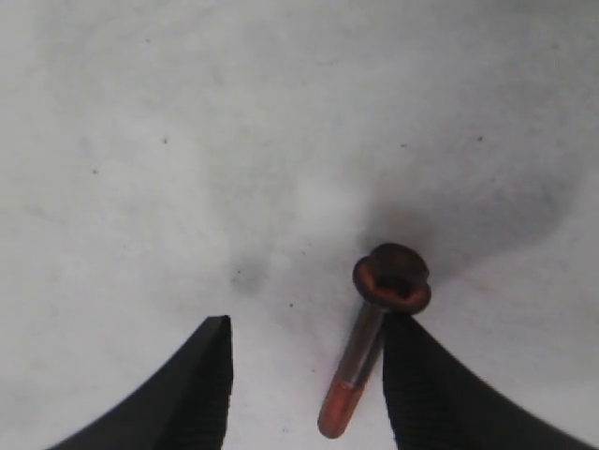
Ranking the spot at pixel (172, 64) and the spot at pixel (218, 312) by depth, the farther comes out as the spot at pixel (218, 312).
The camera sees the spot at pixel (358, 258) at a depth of 13cm.
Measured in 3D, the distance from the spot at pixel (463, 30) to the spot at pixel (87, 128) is 9cm.
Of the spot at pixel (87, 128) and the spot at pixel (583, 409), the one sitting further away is the spot at pixel (583, 409).
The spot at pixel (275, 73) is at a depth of 11cm.
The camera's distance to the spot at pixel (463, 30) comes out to 10cm.
